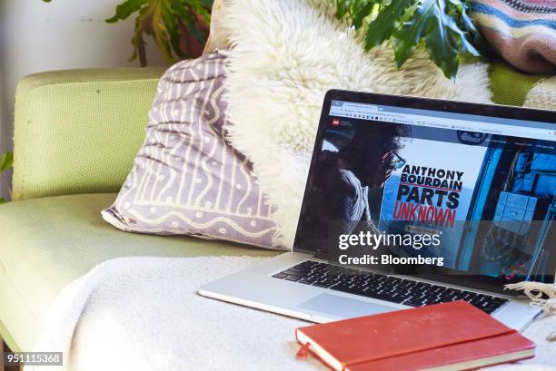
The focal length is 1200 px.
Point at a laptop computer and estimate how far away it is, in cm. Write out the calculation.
Pixel: (414, 212)
Edges: (199, 291), (553, 163)
Size in the image = sqrt((553 - 199)^2 + (291 - 163)^2) = 376 px
Actual size ≈ 47.3 cm
Depth = focal length * actual size / size in the image = 1200 * 47.3 / 376 = 151.0 cm
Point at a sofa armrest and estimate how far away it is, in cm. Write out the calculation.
Pixel: (80, 130)
Edges: (13, 182), (162, 70)
Size in the image = sqrt((162 - 13)^2 + (182 - 70)^2) = 186 px
Actual size ≈ 30.9 cm
Depth = focal length * actual size / size in the image = 1200 * 30.9 / 186 = 199.4 cm
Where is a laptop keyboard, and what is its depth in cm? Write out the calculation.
Pixel: (383, 286)
Edges: (276, 273), (505, 302)
Size in the image = sqrt((505 - 276)^2 + (302 - 273)^2) = 231 px
Actual size ≈ 28.4 cm
Depth = focal length * actual size / size in the image = 1200 * 28.4 / 231 = 147.5 cm
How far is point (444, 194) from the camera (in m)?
1.502
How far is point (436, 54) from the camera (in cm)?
167.1
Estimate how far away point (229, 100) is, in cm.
175.5
